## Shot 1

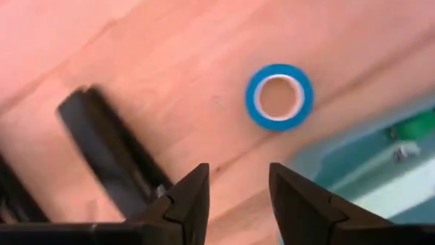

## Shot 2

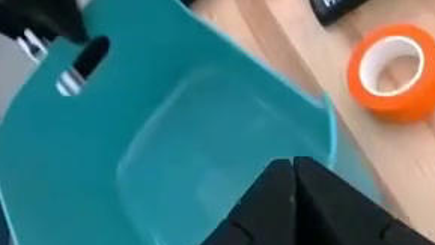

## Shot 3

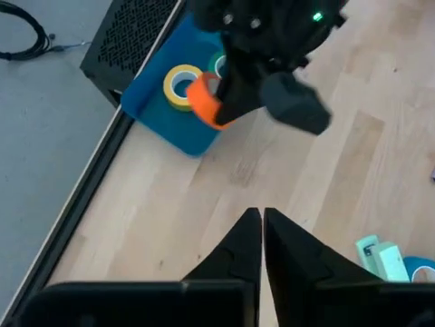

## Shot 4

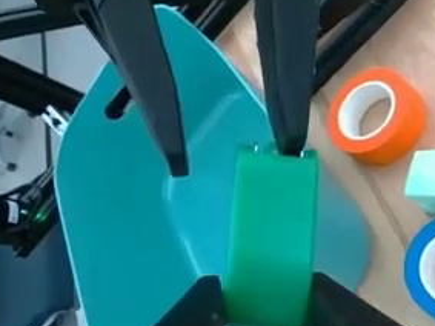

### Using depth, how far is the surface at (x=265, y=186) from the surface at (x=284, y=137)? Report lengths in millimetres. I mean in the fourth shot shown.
11mm

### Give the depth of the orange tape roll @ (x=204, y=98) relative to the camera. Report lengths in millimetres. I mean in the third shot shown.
297mm

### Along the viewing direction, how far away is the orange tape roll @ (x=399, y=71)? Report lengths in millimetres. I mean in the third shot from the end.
326mm

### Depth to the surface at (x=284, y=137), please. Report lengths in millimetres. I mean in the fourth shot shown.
101mm

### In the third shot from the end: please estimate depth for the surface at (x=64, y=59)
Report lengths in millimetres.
381mm

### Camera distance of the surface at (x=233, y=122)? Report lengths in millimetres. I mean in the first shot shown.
254mm

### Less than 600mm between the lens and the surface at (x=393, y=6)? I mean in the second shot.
Yes

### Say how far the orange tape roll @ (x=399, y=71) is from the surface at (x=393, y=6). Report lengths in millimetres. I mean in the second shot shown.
56mm

